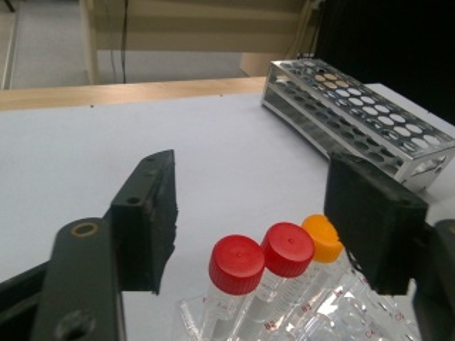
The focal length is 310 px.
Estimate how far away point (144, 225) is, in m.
0.073
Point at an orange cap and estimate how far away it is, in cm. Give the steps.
Position in the image: (317, 225)
Edge pixels: (315, 215), (331, 261)
Span in the image = √((331 − 315)² + (261 − 215)²) = 49 px
Real span ≈ 2.1 cm
Distance = focal length × real span ÷ span in the image = 310 × 2.1 ÷ 49 = 13.3 cm
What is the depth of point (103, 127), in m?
0.386
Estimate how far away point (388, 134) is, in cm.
33.5
